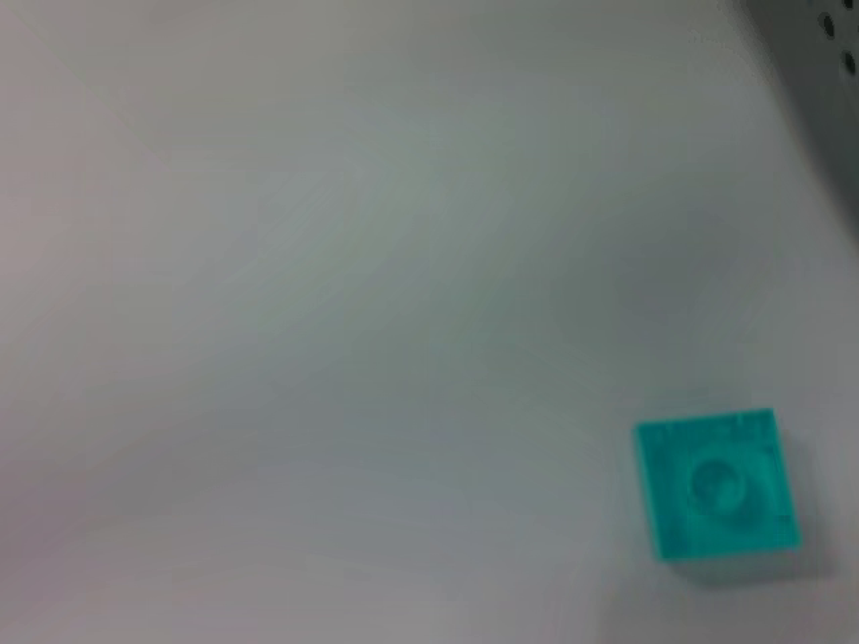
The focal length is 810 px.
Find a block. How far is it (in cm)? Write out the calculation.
Position in the image: (714, 475)
Edge pixels: (644, 494), (787, 478)
Span in the image = sqrt((787 - 644)**2 + (494 - 478)**2) = 144 px
Actual span ~ 3.4 cm
Distance from the camera = focal length * actual span / span in the image = 810 * 3.4 / 144 = 19.1 cm
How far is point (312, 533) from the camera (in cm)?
21.0
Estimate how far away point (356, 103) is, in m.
0.239
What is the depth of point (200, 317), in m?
0.227
